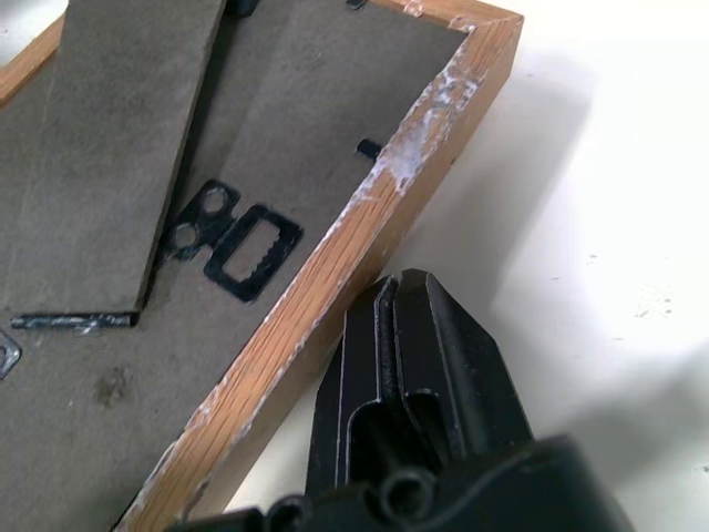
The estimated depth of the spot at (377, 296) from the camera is 8.8 cm.
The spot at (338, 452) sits 6.1 cm from the camera.
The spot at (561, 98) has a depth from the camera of 12.3 cm.
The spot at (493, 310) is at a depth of 10.5 cm.
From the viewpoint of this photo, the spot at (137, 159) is 10.9 cm away.
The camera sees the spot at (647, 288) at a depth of 10.3 cm.
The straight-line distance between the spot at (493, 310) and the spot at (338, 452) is 5.9 cm.
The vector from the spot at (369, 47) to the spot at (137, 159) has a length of 6.5 cm.
